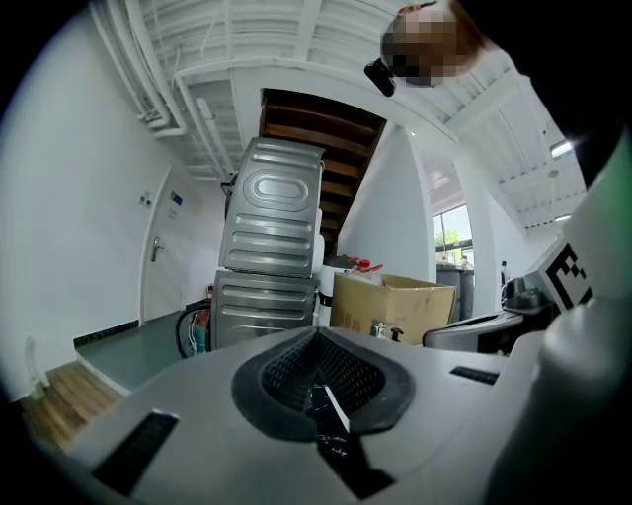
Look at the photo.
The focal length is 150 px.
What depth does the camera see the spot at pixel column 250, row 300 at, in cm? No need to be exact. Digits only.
67
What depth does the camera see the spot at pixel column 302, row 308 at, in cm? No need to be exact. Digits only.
72
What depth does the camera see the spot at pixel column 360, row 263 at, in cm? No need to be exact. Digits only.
87
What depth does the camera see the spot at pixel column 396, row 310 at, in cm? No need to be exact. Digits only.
54
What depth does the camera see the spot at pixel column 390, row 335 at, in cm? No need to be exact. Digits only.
48
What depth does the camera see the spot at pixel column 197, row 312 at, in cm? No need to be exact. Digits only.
112
